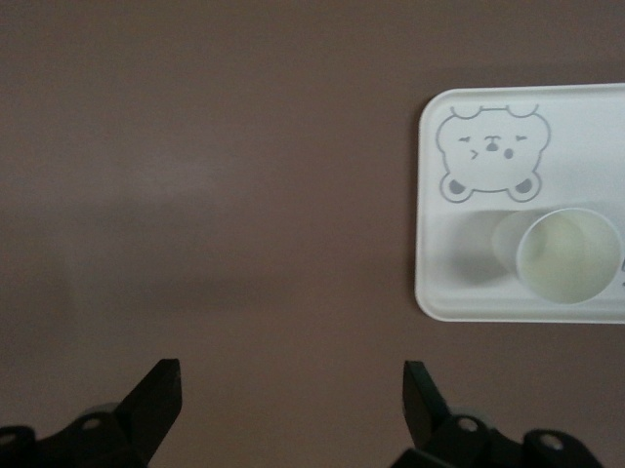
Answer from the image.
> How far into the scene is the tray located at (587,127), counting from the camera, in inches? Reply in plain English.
The depth of the tray located at (587,127) is 13.6 in.
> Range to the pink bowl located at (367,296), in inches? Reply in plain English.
No pink bowl in view, so I can't say.
